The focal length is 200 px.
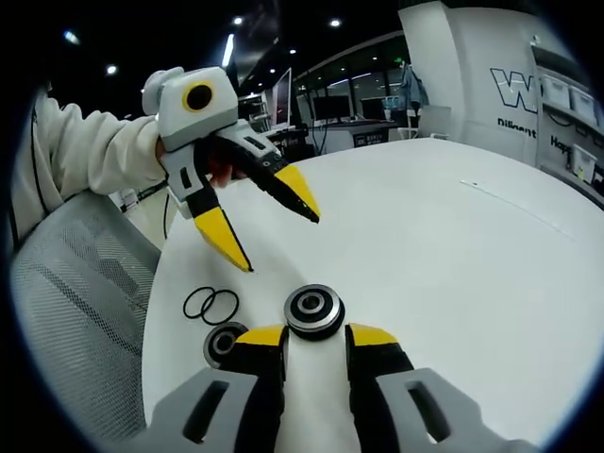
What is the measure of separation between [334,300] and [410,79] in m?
2.739

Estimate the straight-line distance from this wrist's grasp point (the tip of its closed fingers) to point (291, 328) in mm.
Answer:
24

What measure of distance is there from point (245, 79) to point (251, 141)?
0.924 meters

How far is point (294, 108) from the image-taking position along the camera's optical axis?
670mm

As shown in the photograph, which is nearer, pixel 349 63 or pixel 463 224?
pixel 463 224

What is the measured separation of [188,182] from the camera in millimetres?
130

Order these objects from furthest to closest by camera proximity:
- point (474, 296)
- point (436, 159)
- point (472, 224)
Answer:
point (436, 159)
point (472, 224)
point (474, 296)

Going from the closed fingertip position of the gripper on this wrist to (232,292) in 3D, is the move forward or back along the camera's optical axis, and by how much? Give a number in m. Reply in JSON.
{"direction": "forward", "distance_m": 0.060}

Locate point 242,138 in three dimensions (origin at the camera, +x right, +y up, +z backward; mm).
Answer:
(-61, 84, -159)

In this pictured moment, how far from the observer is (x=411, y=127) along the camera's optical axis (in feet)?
6.625

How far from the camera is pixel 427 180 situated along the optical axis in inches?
13.54

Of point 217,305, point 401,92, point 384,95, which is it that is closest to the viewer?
point 217,305

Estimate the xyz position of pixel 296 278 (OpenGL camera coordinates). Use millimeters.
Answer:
(-12, -45, -191)

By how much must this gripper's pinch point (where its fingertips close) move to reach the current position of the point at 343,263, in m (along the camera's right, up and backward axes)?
(0.030, 0.030, -0.072)

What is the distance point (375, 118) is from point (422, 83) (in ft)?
3.552

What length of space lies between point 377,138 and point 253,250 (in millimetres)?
2384

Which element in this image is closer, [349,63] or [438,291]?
[438,291]

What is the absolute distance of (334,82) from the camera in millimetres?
3800

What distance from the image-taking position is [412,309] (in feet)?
0.445

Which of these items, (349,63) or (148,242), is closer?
(148,242)

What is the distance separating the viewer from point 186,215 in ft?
0.423

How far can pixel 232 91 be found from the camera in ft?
0.438

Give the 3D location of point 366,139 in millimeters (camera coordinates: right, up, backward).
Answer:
(670, 1093, -2105)

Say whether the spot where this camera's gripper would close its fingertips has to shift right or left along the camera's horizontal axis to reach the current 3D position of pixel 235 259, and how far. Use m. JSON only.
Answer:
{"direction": "left", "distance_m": 0.049}

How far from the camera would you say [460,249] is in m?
0.175

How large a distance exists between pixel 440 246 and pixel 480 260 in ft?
0.172

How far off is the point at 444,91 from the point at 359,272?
2.668m
